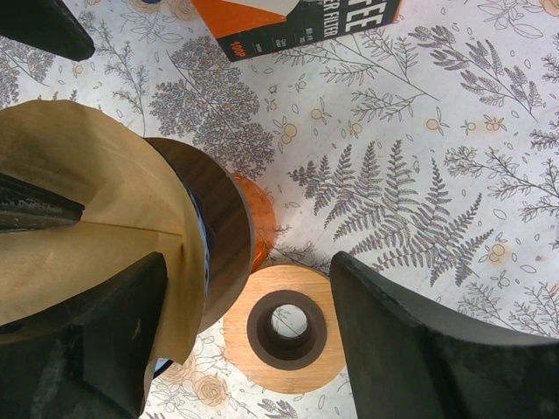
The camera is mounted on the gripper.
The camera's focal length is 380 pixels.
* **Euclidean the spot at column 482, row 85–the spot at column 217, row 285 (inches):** 10
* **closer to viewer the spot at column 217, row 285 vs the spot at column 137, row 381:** spot at column 137, row 381
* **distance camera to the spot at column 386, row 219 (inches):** 12
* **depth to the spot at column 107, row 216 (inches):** 6
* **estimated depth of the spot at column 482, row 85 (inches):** 12
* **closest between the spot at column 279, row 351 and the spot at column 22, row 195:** spot at column 22, row 195
